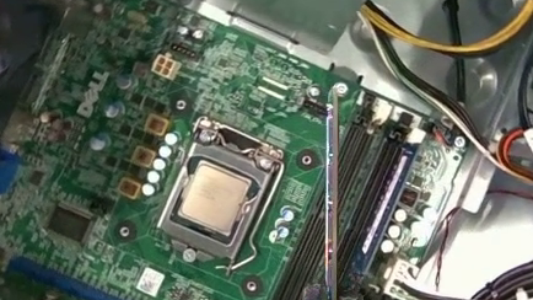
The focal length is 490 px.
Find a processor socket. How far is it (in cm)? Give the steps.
Location: (220, 199)
Edge pixels: (199, 257), (246, 134)
Size in the image = sqrt((246 - 199)^2 + (257 - 134)^2) = 132 px
True size ≈ 7.1 cm
Depth = focal length * true size / size in the image = 490 * 7.1 / 132 = 26.4 cm
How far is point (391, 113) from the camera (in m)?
0.264
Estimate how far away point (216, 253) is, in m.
0.261
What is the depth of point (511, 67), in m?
0.285
